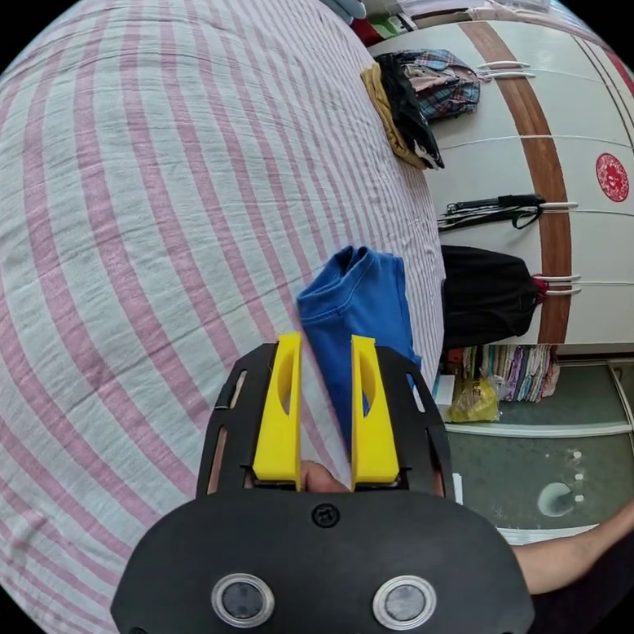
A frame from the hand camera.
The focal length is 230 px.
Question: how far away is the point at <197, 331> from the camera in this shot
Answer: 139 mm

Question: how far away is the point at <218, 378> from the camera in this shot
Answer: 149 mm

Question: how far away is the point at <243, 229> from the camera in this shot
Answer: 174 mm

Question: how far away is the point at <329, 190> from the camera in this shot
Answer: 282 mm

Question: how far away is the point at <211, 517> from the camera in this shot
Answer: 39 mm

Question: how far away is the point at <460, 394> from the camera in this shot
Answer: 1779 mm

